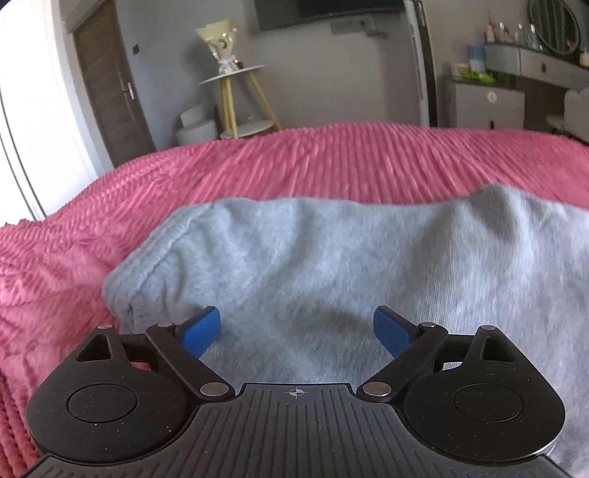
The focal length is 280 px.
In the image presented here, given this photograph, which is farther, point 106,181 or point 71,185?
point 71,185

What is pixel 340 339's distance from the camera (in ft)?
0.523

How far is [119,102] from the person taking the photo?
2.118 m

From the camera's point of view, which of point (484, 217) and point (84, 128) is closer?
point (484, 217)

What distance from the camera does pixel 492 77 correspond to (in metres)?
0.962

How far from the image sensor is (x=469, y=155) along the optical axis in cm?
34.8

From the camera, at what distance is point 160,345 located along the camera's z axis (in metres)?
0.077

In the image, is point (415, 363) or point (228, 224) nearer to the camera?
point (415, 363)

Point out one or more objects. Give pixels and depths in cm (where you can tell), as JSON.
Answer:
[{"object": "tripod side table", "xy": [236, 74]}, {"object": "brown door", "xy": [107, 85], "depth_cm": 202.7}, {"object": "pants", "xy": [147, 265], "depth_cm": 19.5}, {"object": "pink ribbed bedspread", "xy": [295, 162], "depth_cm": 42.7}]

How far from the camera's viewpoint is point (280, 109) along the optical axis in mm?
1755

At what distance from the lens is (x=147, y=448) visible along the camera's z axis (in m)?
0.037

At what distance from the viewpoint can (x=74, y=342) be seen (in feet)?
0.656

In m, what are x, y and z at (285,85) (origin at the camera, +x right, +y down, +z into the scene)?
(-0.078, -1.069, 1.639)

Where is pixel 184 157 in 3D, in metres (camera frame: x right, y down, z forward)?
(-0.256, -0.195, 0.570)

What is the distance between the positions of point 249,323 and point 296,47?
1.847 m

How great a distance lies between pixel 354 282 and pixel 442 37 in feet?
5.420

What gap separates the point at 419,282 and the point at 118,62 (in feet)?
10.089

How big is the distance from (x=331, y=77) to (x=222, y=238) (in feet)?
5.568
